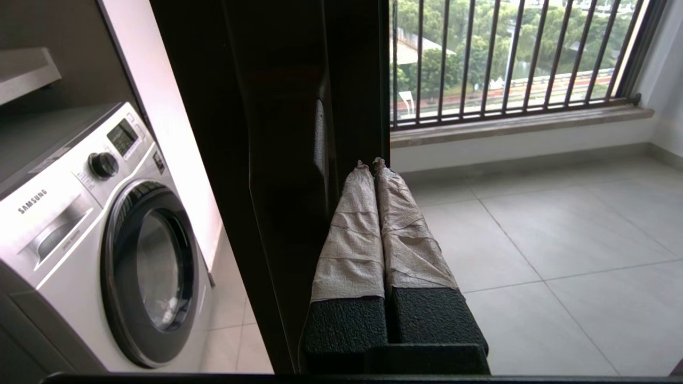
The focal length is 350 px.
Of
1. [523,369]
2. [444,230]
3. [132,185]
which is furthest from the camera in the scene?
[444,230]

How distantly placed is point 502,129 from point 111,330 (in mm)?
2375

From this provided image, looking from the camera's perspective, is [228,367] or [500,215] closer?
[228,367]

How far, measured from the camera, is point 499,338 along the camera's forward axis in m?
1.33

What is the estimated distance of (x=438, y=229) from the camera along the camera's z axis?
189.3cm

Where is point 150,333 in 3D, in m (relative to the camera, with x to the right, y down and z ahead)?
(-0.448, 0.322, 0.808)

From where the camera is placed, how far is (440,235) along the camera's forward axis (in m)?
1.86

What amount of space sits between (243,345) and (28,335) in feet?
2.84

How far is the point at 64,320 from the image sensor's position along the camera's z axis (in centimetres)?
57.7

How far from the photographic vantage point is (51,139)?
0.73 metres

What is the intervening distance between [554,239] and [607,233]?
0.29 meters

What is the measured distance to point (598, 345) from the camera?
1279mm

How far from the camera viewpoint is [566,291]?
1.50m

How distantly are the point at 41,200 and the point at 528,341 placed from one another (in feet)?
4.99

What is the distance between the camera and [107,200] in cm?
71.1

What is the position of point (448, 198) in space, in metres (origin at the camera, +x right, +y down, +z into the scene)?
(0.659, 0.012, 2.132)

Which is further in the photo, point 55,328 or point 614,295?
point 614,295

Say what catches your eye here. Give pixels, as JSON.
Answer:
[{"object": "slim raised bar", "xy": [319, 138]}]
